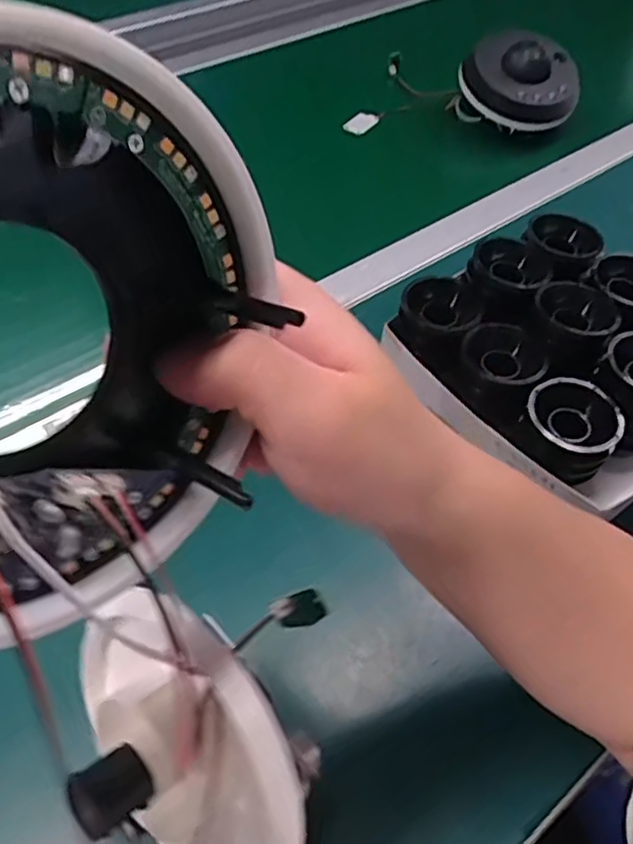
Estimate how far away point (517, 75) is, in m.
0.716
